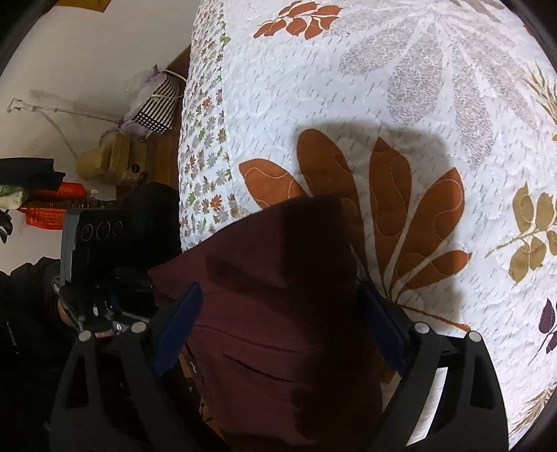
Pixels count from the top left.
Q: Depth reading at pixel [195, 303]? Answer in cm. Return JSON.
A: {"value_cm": 9.9}
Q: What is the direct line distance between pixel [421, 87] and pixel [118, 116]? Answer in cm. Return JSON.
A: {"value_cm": 166.8}
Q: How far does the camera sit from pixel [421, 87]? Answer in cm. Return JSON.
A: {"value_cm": 8.6}
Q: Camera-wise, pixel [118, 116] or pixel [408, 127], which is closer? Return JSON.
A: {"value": "pixel [408, 127]"}
